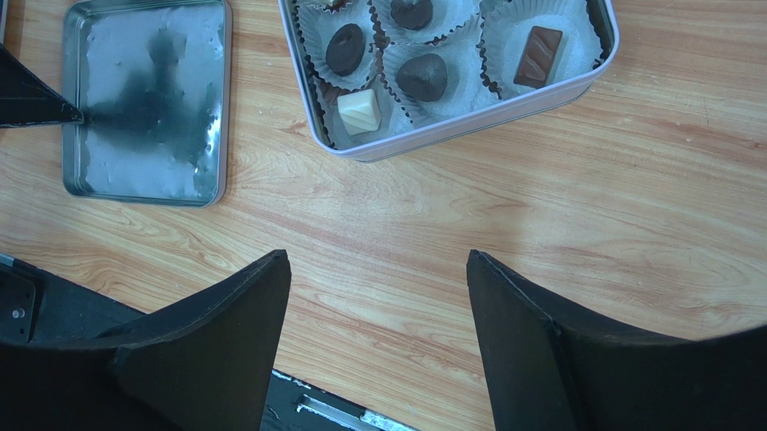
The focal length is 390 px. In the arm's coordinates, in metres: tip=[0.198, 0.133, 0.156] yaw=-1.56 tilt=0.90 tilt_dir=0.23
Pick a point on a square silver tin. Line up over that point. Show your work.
Square silver tin: pixel (477, 120)
Going straight down, the gripper lands at: (431, 235)
Error right in the image ≈ 0.036 m
Error up in the image ≈ 0.074 m
Image right, in the arm's axes = (cos(yaw), sin(yaw)) = (cos(-1.56), sin(-1.56)) = (0.011, -1.000)
Image up, in the arm's axes = (-sin(yaw), cos(yaw)) = (1.000, 0.011)
Move = error right × image right + error up × image up = 0.036 × (0.011, -1.000) + 0.074 × (1.000, 0.011) = (0.074, -0.035) m
Goal = tip + move = (0.198, 0.133) + (0.074, -0.035) = (0.272, 0.098) m
Length of the move = √(0.074² + (-0.035)²) = 0.082 m
Lined up to begin with (within 0.02 m)? 0.082 ≥ 0.02, so no
